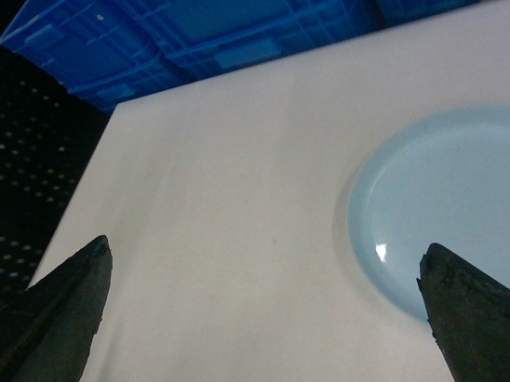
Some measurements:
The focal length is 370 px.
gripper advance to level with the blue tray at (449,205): 17.2 cm.
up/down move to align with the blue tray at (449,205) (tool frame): 10.7 cm down.
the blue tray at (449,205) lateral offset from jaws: 16.5 cm right.
